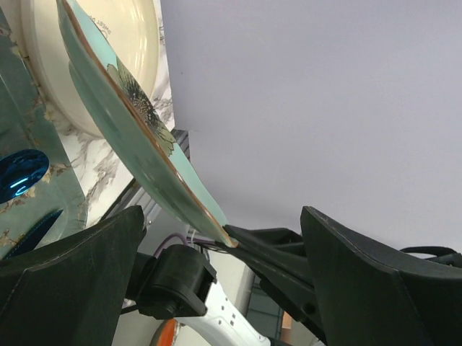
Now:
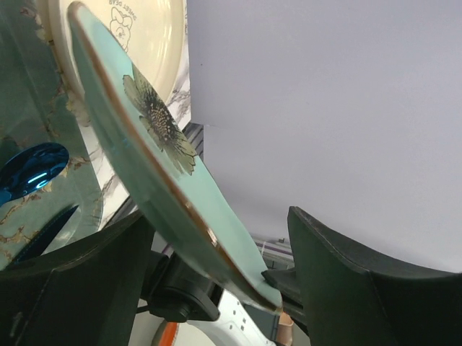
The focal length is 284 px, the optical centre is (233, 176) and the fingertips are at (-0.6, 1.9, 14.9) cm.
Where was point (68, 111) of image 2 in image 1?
[47, 120]
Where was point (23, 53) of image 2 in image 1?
[1, 68]
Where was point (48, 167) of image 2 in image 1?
[29, 173]
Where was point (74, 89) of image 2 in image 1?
[52, 100]
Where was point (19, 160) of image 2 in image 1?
[0, 166]
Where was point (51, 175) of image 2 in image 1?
[32, 180]
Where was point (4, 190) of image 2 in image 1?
out of view
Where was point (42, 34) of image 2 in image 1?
[17, 51]
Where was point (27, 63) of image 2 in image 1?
[4, 77]
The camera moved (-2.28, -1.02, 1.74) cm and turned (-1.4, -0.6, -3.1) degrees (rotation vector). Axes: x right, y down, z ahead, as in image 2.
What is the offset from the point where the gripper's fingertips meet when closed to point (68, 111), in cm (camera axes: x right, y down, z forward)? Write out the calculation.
Same point in image 1: (47, 120)
Lens distortion: small, but the parallax is too slight for a reliable depth
Depth by eye ≈ 22.1 cm
Right of the camera = (x - centre x) · depth / focal length = (68 - 233) · 22.1 / 284 = -12.8 cm
Down from the camera = (y - centre y) · depth / focal length = (111 - 176) · 22.1 / 284 = -5.1 cm
Offset = (right, down, depth) - fingertips = (-12.8, -5.1, 22.1) - (-0.6, 1.9, 14.9) = (-12.2, -7.0, 7.2) cm
Between the fingers? no
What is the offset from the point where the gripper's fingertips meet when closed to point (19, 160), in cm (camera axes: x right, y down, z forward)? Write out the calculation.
Same point in image 1: (0, 166)
Lens distortion: small
With the camera's turn undone = (0, 166) rotated by (1.4, 0.6, 3.1) degrees = (6, 147)
Disparity in x = 6 - 19 = -13 px
Pixels from centre = 6 - 233 = -227 px
Depth = (focal length · move right - pixels from centre · move ahead) / disparity = (284 · (-2.28) - (-227) · 1.74) / (-13) = (-647.52 - (-394.98)) / (-13) = -252.54 / (-13) = 19.4 cm
Right of the camera ≈ -14.8 cm
Down from the camera ≈ -1.1 cm
Offset = (right, down, depth) - fingertips = (-14.8, -1.1, 19.4) - (-0.6, 1.9, 14.9) = (-14.2, -3.0, 4.5) cm
Between the fingers? no
